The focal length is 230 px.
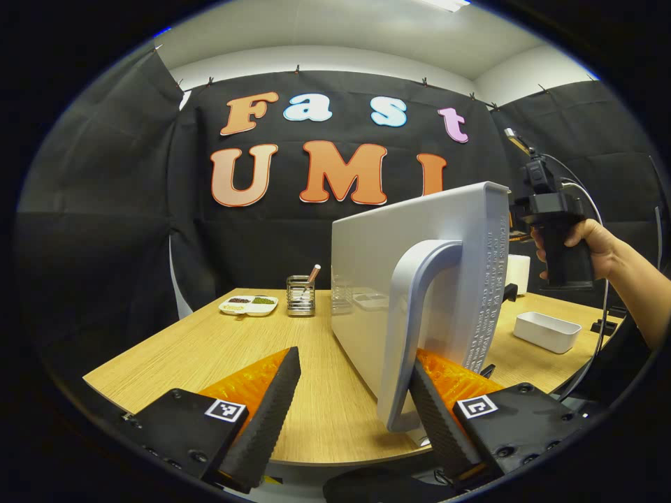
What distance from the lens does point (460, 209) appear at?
0.377 ft

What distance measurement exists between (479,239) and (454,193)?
0.038 metres

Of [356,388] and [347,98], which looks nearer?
[356,388]

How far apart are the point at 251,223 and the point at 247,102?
74.7 cm

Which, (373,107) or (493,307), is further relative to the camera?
(373,107)

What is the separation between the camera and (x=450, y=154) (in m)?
0.981

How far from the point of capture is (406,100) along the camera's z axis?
92.9 cm

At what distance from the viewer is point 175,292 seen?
0.851 metres

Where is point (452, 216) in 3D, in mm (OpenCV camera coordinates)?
(71, -24, 120)

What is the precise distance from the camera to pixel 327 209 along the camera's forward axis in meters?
0.929

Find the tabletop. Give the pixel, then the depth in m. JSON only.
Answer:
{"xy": [225, 342], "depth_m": 0.356}

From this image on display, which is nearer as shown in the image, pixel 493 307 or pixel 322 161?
pixel 493 307

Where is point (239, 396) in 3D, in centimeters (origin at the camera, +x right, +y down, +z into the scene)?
(-4.7, 7.8, 7.8)

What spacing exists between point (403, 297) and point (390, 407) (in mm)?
87

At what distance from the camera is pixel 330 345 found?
0.394 metres

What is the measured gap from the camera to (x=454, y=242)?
0.112 metres

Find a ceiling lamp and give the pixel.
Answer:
[449,4]

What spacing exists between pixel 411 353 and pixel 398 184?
0.979 metres

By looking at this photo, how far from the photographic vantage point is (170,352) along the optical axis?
269mm
